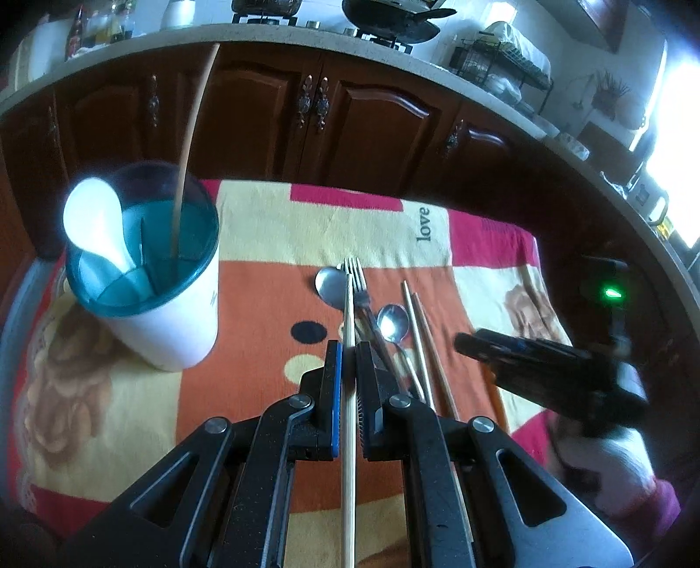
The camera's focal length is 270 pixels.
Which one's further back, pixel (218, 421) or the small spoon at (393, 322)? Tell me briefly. The small spoon at (393, 322).
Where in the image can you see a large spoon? (330, 284)
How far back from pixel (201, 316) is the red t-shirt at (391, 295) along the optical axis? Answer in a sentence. I'd need a view that shows the red t-shirt, and this one doesn't.
